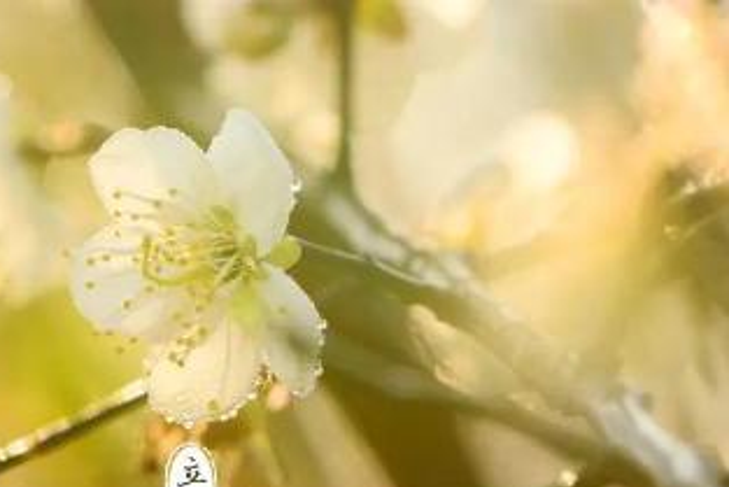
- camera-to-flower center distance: 25.3 cm
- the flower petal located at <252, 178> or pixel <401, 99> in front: the flower petal located at <252, 178>
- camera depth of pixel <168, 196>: 25.3 cm
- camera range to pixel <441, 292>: 22.8 cm
